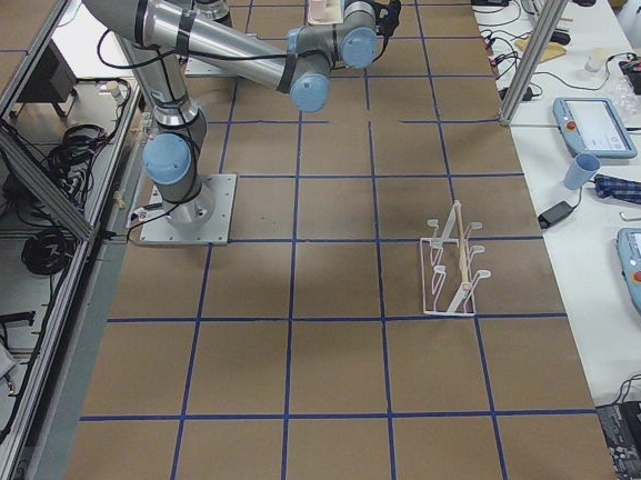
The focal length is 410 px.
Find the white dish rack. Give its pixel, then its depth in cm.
(451, 281), 110.7 cm
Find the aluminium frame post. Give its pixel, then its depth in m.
(546, 25), 1.109 m
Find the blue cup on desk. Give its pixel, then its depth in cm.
(583, 167), 130.2 cm
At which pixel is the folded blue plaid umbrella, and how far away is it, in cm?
(640, 192), 130.7 cm
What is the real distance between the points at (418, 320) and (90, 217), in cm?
175.8
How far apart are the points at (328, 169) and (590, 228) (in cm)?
84.4
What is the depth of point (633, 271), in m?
1.162
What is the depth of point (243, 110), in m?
1.448
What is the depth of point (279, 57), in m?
0.791
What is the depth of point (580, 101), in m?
1.534
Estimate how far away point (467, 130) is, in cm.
139.5
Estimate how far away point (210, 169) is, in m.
1.313
